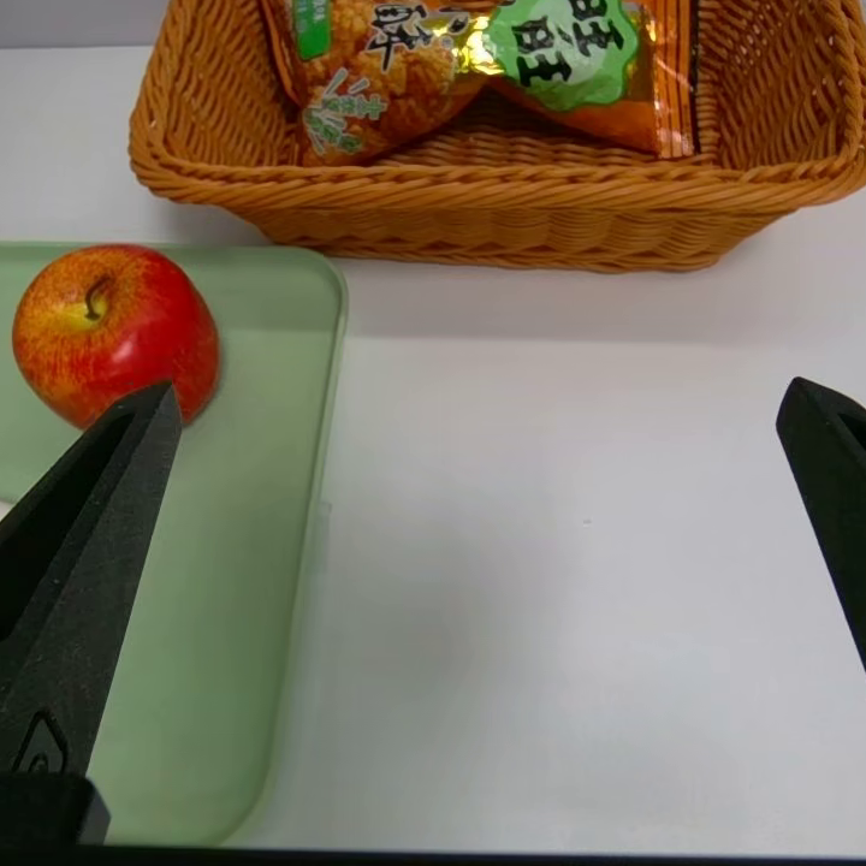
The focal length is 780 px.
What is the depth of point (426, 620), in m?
0.307
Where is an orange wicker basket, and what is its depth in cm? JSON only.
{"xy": [506, 194], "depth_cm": 28.7}
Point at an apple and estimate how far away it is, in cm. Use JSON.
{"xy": [111, 322], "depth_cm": 29.5}
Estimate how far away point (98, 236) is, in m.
0.410
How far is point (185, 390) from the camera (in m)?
0.318
